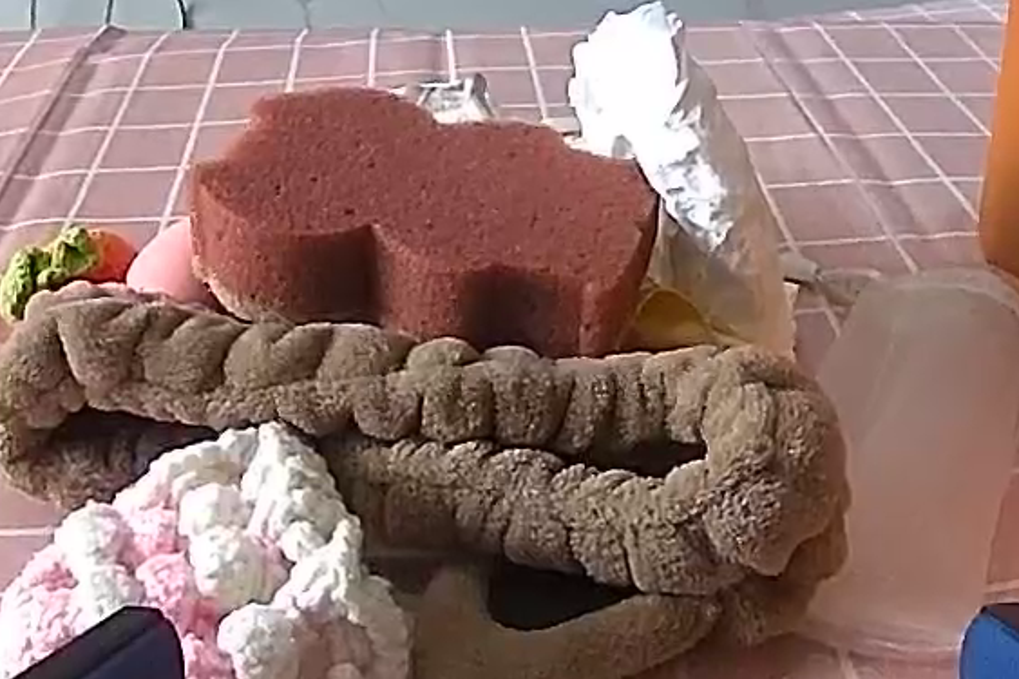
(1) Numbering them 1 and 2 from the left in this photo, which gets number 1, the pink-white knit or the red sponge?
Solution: the pink-white knit
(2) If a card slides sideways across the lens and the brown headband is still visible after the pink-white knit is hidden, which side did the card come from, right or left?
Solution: left
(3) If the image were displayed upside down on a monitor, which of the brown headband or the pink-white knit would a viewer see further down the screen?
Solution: the brown headband
